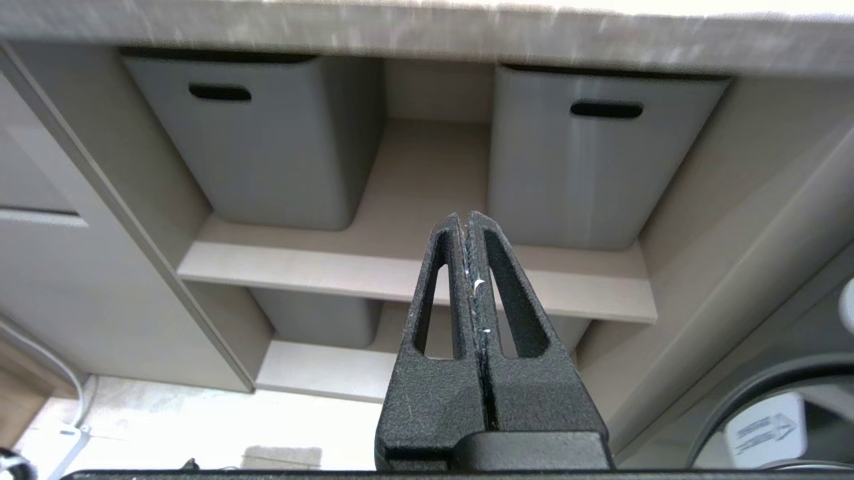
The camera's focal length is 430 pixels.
**Tell me the width of the built-in trash bin at pixel [597, 129] in the real world. Use metres. No need to be exact. Number only.**
0.23

**Q: distance between the washing machine at pixel [763, 414] and the built-in trash bin at pixel [597, 129] (metres)? No need to be exact. Number only.**
0.32

**How far is the washing machine at pixel [763, 414] from me, looking through this camera (metres)? No need to be exact. Number only.**
0.36

**Find the depth of the built-in trash bin at pixel [597, 129]. Use metres. No need to be exact. Number only.**
0.49

